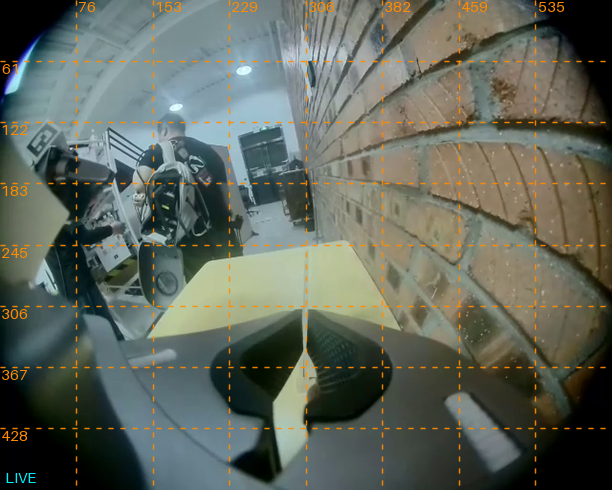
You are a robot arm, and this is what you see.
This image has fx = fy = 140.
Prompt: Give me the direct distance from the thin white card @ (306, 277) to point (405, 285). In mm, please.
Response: approx 258 millimeters

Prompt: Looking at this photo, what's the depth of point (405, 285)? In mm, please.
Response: Around 192 millimeters.

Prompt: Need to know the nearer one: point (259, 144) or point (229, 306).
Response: Looks like point (229, 306).

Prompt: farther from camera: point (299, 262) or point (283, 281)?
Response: Point (299, 262) is the farther one.

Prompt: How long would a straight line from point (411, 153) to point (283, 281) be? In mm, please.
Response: Around 388 millimeters.

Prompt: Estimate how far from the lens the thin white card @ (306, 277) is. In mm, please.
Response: The thin white card @ (306, 277) sits about 397 millimeters away.

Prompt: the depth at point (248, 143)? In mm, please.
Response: I'd estimate 4313 millimeters.

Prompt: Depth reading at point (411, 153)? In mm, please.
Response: 130 millimeters.

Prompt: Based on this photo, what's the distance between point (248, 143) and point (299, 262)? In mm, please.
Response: Close to 5487 millimeters.

